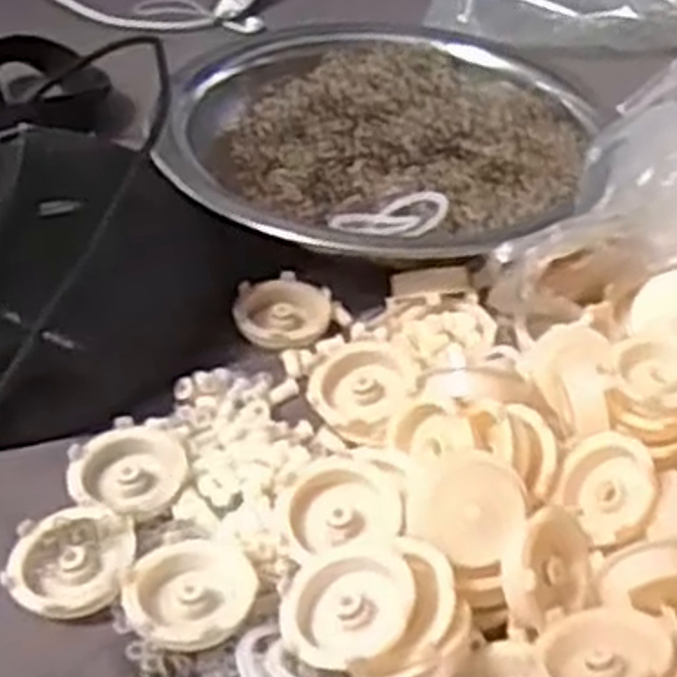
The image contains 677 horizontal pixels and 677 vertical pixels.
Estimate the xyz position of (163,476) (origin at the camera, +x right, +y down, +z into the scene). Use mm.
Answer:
(-84, 67, 583)

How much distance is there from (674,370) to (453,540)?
0.491 feet

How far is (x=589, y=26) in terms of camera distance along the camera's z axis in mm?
988

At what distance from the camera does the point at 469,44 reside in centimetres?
85.2

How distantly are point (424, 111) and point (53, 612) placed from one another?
0.396 metres

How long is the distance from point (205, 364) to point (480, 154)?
238 millimetres

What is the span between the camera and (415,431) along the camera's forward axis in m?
0.559

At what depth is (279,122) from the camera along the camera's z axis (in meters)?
0.787

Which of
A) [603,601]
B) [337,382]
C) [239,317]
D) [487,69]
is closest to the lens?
[603,601]

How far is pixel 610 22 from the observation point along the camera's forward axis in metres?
0.982

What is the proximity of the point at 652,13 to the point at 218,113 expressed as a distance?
429 millimetres

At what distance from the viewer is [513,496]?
0.489 m

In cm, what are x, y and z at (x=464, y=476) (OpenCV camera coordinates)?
(5.5, 5.9, 50.1)

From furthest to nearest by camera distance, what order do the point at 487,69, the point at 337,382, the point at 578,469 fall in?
the point at 487,69, the point at 337,382, the point at 578,469

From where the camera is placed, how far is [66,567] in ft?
1.731

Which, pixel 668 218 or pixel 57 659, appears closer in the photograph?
pixel 57 659

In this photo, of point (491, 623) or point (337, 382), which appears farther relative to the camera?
point (337, 382)

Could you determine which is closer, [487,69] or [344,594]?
[344,594]

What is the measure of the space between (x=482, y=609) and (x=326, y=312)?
0.753 feet

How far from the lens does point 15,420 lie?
592 millimetres

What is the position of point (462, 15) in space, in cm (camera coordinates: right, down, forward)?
(11.2, -29.2, 102.0)

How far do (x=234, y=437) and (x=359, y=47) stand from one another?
0.376 meters

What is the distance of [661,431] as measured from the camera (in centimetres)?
54.9
